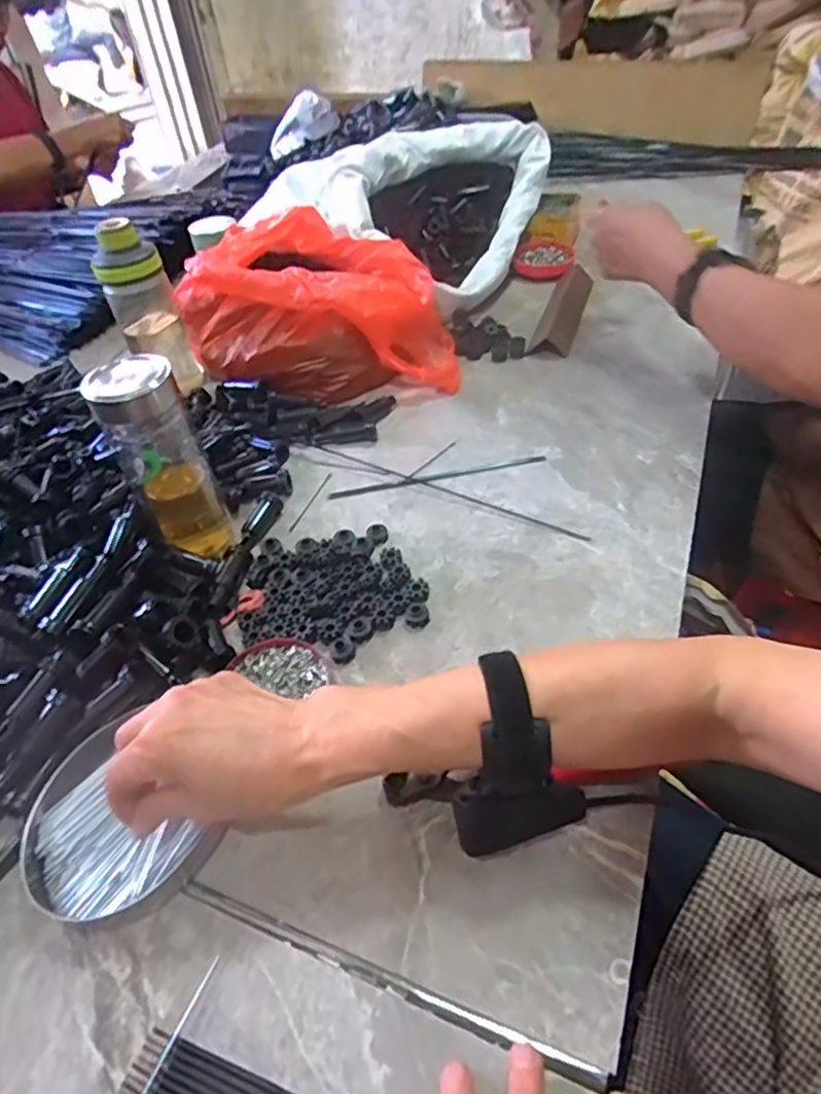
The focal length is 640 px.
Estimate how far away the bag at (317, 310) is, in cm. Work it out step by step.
Endpoints: (176, 303), (437, 305)
True size: about 31.8 cm
Size in pixels = sqrt((437 - 176)^2 + (305 - 303)^2) = 261 px
Distance = focal length * true size / size in pixels = 640 * 31.8 / 261 = 78.0 cm
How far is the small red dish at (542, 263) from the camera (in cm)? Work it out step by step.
Endpoints: (512, 260), (573, 260)
True size: about 8.9 cm
Size in pixels = 573 - 512 = 61 px
Distance = focal length * true size / size in pixels = 640 * 8.9 / 61 = 93.4 cm
